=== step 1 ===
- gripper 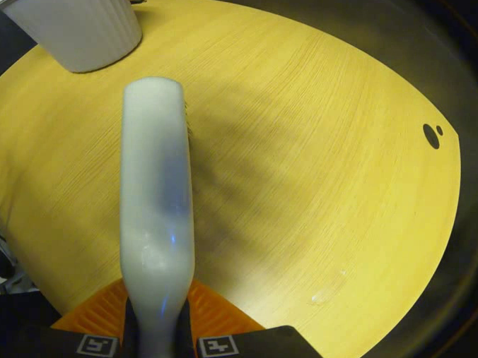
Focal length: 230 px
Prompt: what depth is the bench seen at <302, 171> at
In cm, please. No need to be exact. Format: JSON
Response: {"answer_cm": 24}

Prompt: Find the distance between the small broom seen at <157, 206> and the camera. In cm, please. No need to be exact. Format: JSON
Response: {"answer_cm": 9}

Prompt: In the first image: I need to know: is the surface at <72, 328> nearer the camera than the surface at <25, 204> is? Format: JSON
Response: {"answer": true}

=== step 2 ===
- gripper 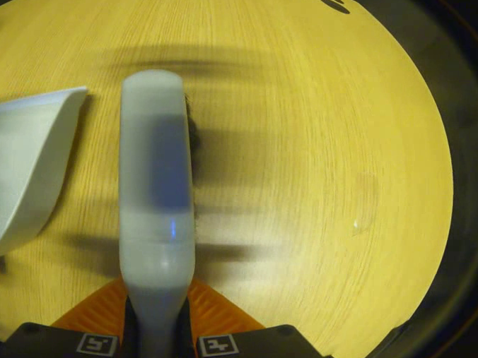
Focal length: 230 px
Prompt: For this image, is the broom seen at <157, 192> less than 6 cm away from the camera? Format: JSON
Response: {"answer": false}

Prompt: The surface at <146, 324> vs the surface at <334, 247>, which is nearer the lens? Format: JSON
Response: {"answer": "surface at <146, 324>"}

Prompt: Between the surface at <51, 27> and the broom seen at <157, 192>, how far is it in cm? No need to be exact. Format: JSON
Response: {"answer_cm": 27}

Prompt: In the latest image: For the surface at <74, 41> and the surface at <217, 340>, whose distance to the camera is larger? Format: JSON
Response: {"answer": "surface at <74, 41>"}

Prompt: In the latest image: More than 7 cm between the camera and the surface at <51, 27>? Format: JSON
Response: {"answer": true}

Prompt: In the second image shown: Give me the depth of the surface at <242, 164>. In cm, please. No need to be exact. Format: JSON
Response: {"answer_cm": 15}

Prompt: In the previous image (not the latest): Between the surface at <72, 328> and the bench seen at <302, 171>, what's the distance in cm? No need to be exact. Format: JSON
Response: {"answer_cm": 24}

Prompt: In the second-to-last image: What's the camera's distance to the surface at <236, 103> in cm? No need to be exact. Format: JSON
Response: {"answer_cm": 26}

